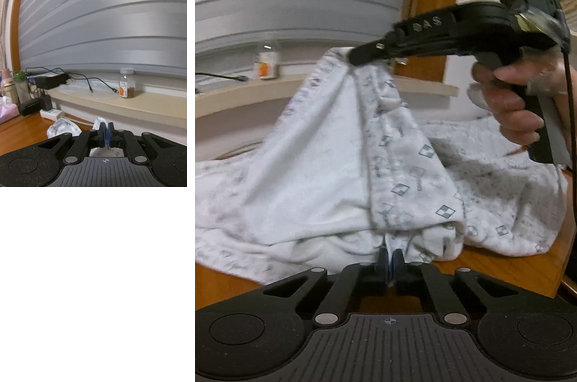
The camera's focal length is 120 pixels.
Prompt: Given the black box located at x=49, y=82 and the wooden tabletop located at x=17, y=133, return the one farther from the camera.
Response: The black box.

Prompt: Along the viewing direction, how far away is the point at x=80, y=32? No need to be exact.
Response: Approx. 44 centimetres.

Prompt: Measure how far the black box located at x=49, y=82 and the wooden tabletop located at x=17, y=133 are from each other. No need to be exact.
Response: Approx. 27 centimetres.

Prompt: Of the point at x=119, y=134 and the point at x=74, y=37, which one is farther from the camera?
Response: The point at x=74, y=37.

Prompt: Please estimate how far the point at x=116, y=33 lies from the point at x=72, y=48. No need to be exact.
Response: Approx. 22 centimetres.

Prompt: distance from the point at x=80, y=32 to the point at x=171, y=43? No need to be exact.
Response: Approx. 34 centimetres.

